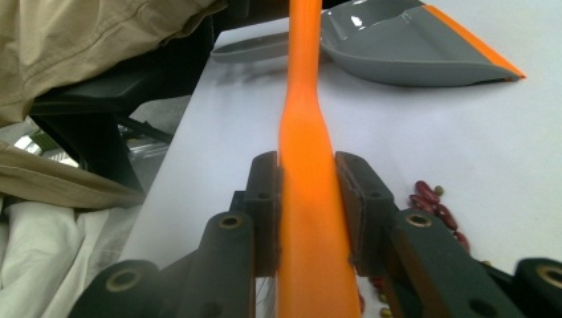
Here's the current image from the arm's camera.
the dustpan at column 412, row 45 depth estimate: 29 centimeters
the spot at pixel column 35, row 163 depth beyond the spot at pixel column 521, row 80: 8 centimeters
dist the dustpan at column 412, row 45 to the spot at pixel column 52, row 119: 44 centimeters
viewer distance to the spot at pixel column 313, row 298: 7 centimeters
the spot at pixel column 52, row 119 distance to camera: 36 centimeters
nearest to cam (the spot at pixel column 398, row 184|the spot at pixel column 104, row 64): the spot at pixel column 398, row 184
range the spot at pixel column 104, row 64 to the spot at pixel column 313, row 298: 35 centimeters
